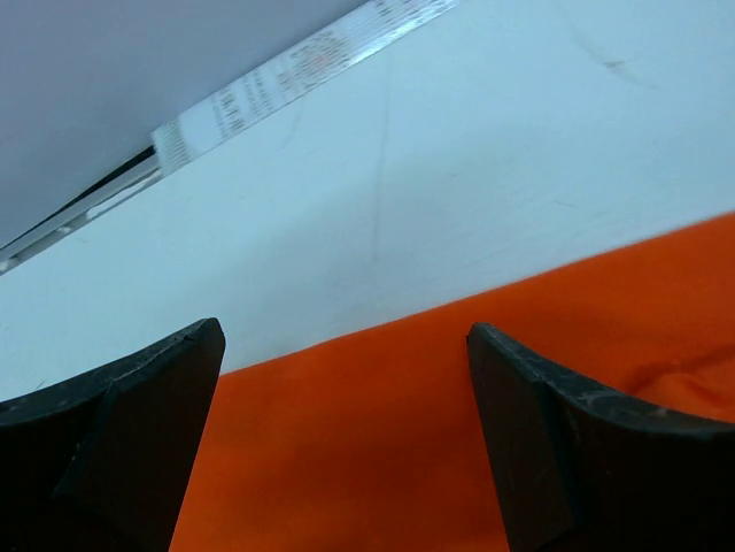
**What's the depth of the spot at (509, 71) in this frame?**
Around 19.0cm.

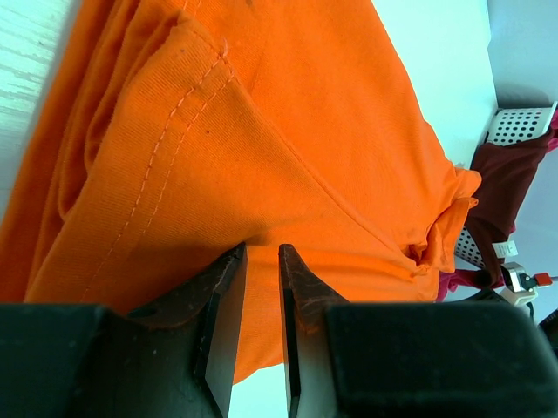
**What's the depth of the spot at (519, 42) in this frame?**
Around 47.8cm.

